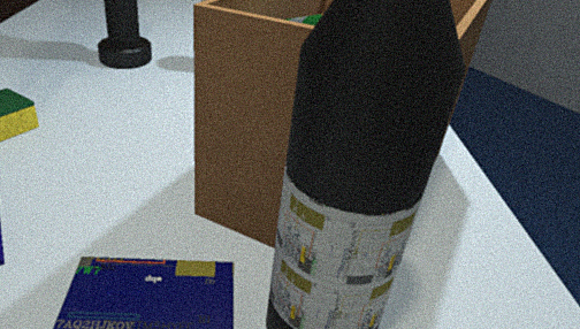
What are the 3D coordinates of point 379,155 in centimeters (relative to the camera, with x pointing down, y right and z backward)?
(-0.4, 4.6, -24.8)

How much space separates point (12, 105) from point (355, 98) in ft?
1.728

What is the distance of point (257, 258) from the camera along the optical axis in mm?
447

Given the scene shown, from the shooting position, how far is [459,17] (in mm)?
576

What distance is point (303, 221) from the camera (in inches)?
11.31

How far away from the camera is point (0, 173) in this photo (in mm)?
513

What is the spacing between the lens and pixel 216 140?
0.432m

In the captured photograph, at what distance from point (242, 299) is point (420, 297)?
0.531 ft

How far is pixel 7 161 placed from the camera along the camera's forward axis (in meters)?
0.534

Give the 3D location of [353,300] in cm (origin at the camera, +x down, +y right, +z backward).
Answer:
(9.0, 4.1, -30.8)

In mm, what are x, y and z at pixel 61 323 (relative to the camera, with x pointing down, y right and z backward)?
(122, -174, -330)

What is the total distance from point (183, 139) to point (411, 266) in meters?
0.336

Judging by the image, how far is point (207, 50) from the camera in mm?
390

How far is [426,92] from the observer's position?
0.765 feet

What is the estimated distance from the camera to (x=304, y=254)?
11.73 inches

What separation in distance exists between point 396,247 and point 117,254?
267 mm
